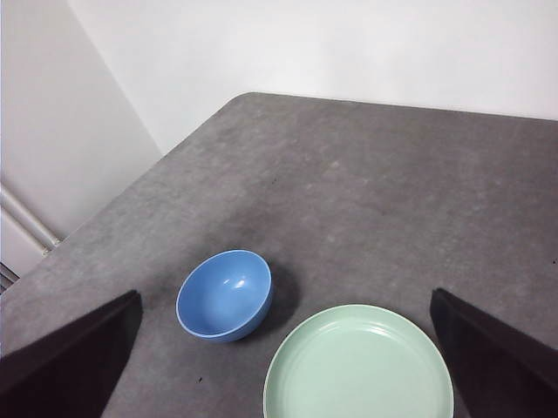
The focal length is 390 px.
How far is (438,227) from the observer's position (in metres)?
0.565

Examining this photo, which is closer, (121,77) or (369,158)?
(369,158)

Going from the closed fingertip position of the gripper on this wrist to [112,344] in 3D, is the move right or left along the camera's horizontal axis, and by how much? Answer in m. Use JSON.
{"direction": "left", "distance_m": 0.047}

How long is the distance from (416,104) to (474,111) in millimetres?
112

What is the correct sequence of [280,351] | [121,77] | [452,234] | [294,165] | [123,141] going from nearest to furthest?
[280,351], [452,234], [294,165], [121,77], [123,141]

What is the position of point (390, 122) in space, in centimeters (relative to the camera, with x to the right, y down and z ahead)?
(20.7, -17.0, 78.1)

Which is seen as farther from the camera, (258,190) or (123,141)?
(123,141)

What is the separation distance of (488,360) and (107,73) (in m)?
1.523

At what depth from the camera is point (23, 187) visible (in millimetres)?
1279

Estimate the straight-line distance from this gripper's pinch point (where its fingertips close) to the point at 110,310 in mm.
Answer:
51

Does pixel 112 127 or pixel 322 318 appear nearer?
pixel 322 318

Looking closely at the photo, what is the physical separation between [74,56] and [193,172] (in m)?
0.754

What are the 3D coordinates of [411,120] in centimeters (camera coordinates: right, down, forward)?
(24.5, -16.9, 76.6)

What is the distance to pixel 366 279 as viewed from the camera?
0.538m

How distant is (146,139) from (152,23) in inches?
23.14

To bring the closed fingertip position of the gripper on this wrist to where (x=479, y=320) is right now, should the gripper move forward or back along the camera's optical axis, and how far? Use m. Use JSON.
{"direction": "back", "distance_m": 0.025}

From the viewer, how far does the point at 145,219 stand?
777 mm

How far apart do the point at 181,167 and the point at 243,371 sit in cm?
51.9

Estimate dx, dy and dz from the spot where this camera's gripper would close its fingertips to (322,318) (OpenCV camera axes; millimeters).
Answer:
(45, 110, 373)

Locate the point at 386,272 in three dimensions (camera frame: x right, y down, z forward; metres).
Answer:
(0.137, 0.088, 0.537)

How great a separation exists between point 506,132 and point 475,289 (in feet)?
1.056

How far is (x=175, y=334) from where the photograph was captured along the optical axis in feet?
1.851

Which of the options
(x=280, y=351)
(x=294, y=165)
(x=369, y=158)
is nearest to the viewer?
(x=280, y=351)

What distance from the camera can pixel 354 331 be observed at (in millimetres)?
484

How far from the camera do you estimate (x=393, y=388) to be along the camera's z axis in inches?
16.80

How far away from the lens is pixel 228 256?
57.5 centimetres

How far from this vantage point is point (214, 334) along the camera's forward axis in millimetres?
472
